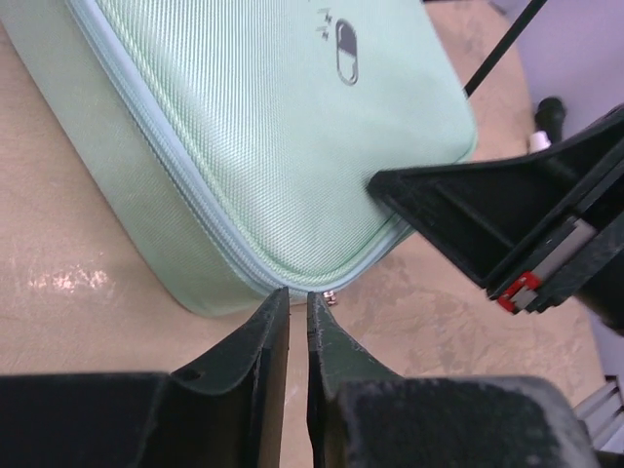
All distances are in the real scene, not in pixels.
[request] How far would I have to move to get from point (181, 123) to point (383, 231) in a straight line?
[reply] 5 inches
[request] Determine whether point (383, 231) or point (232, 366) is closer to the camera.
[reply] point (232, 366)
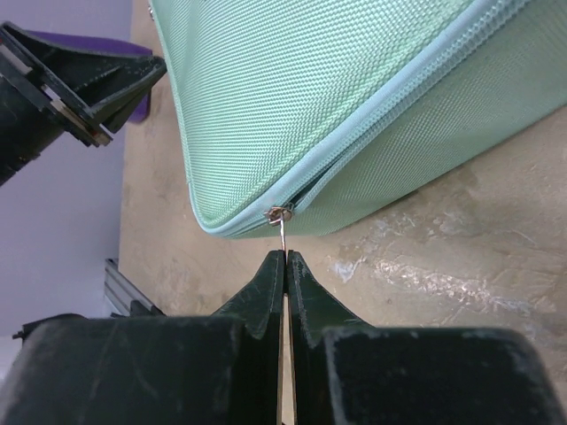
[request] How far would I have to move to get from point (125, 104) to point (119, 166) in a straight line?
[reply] 17 inches
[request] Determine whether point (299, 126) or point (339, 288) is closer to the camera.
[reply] point (299, 126)
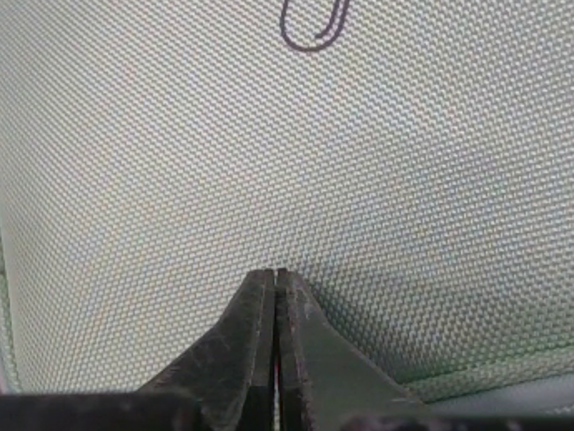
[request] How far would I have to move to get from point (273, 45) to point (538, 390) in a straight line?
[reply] 4 inches
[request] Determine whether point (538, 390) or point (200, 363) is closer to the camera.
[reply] point (200, 363)
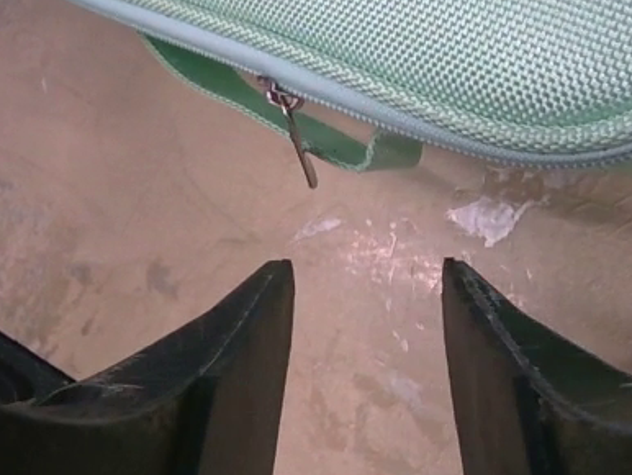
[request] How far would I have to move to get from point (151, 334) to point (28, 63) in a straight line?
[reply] 7 inches
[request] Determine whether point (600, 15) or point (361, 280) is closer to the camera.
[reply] point (600, 15)
